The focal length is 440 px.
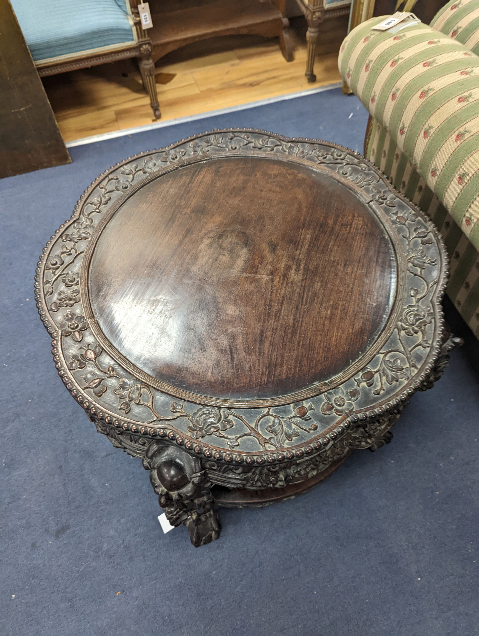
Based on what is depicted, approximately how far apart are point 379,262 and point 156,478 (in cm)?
67

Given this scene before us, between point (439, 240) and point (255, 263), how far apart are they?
0.43 metres

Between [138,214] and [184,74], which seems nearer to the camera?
[138,214]

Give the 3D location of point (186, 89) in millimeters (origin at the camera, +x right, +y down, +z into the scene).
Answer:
(-292, -1256, 2441)

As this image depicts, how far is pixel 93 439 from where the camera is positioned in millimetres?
1312

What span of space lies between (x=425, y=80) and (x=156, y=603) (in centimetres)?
151

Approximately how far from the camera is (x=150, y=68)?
6.95ft

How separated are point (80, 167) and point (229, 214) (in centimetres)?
129

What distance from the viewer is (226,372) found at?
0.88 m

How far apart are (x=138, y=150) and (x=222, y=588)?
187 centimetres

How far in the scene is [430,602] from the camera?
1034 mm

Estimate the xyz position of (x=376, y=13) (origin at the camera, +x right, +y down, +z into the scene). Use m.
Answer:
(0.62, -1.38, 2.02)

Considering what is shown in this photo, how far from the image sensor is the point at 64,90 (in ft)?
8.02

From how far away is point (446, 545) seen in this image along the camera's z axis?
1108 mm

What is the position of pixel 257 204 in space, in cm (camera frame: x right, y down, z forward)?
(5, -29, 113)

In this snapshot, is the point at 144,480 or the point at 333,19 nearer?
the point at 144,480

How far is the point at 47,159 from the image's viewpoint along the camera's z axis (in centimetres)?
206

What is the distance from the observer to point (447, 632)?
3.28 feet

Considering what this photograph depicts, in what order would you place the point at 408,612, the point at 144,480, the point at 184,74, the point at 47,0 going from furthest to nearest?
1. the point at 184,74
2. the point at 47,0
3. the point at 144,480
4. the point at 408,612

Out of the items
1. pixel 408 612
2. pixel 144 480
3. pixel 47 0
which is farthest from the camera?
pixel 47 0

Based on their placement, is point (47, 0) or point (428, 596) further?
point (47, 0)

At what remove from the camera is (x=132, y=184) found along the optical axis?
122 centimetres

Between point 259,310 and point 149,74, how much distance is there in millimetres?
1730
